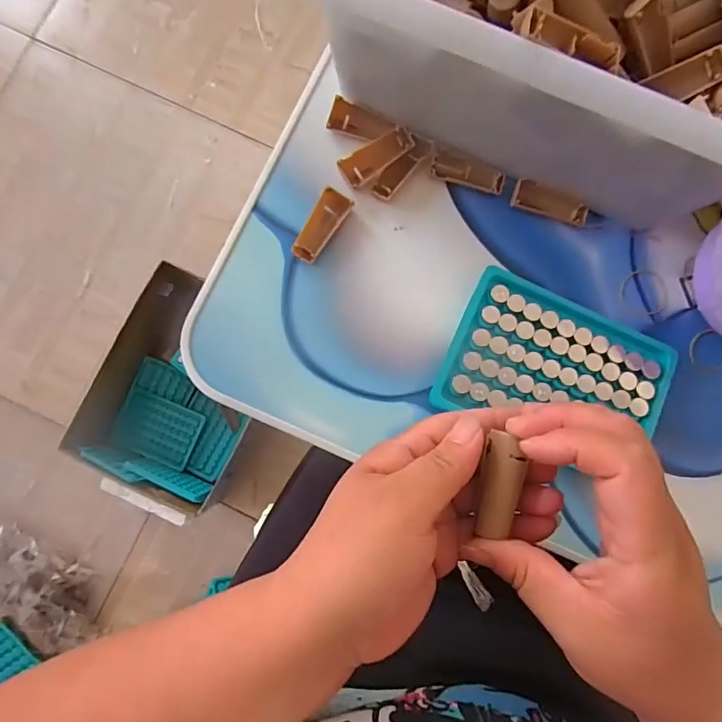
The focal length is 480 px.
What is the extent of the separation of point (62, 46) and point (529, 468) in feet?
3.974

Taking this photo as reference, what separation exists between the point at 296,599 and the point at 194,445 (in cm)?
65.7

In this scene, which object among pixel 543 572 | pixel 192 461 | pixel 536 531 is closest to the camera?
pixel 543 572

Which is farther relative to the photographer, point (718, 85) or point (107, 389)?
point (107, 389)

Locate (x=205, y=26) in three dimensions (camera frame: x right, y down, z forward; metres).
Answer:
(-0.310, -0.666, 0.951)

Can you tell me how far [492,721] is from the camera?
21.3 cm

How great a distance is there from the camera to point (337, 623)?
18.1 cm

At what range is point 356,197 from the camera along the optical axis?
1.040 feet

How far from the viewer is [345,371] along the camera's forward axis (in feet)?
1.001

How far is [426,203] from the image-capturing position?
32.4 centimetres

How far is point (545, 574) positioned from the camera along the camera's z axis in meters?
0.204

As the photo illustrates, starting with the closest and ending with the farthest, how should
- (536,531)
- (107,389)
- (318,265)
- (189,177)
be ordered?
(536,531) < (318,265) < (107,389) < (189,177)

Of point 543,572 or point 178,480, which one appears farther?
point 178,480

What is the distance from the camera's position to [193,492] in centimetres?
71.9

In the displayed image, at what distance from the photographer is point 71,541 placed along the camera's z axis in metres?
0.776

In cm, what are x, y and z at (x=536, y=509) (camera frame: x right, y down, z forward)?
(8.4, 7.1, 22.8)

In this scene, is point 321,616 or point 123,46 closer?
point 321,616

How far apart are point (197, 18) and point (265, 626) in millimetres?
1134

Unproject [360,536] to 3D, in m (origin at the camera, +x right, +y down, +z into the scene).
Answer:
(0.000, 0.069, 0.189)

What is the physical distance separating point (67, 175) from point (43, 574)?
694 mm

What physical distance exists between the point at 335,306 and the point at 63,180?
845 mm

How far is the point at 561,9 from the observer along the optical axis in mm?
225

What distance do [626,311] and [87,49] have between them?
3.683 feet
